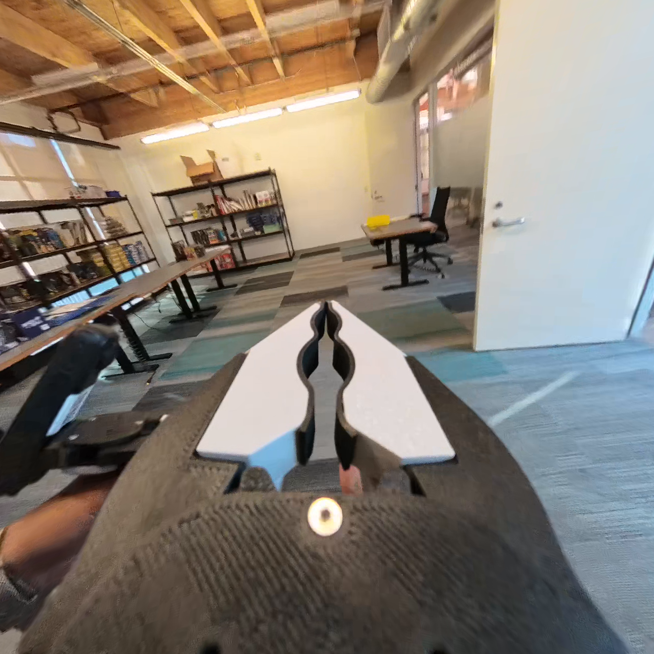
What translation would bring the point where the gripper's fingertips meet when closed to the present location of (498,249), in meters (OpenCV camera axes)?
(1.043, -0.456, 1.513)

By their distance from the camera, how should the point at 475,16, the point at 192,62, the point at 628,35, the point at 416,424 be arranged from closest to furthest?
the point at 416,424 → the point at 628,35 → the point at 475,16 → the point at 192,62

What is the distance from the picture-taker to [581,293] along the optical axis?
5.640ft

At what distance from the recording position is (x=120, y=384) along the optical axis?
2.54 metres

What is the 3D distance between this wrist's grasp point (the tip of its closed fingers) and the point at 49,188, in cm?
643.9

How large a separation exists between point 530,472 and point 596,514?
22.2 centimetres

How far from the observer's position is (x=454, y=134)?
3.88m

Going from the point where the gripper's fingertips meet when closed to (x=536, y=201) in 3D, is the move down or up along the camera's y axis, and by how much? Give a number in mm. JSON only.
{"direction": "up", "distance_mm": 680}

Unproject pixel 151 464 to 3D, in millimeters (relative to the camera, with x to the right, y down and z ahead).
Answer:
(-40, 31, 62)

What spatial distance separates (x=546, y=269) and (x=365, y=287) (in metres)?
2.14

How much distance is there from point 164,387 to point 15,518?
1.05 meters

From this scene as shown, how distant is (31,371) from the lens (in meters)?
3.13

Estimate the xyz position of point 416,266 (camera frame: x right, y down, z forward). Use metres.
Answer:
(1.309, -0.889, 4.032)

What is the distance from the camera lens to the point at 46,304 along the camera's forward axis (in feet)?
11.15

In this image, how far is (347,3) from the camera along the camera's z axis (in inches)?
99.82

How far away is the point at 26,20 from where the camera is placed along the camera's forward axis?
297.3 centimetres

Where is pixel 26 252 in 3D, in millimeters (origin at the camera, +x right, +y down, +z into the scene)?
(-3805, -938, 3474)

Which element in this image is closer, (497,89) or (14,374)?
(497,89)

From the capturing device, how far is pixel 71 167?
468.6cm

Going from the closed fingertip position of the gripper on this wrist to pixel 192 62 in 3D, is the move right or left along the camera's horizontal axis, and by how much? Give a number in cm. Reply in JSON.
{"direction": "left", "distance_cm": 205.1}

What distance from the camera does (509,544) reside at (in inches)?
1.86

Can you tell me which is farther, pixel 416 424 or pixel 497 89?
pixel 497 89

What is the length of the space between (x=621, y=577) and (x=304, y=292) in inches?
140.43

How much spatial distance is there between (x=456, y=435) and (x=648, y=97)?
2178mm

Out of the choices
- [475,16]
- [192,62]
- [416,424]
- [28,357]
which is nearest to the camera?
[416,424]

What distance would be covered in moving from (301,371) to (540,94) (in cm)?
195.4

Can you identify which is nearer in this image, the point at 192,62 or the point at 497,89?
the point at 497,89
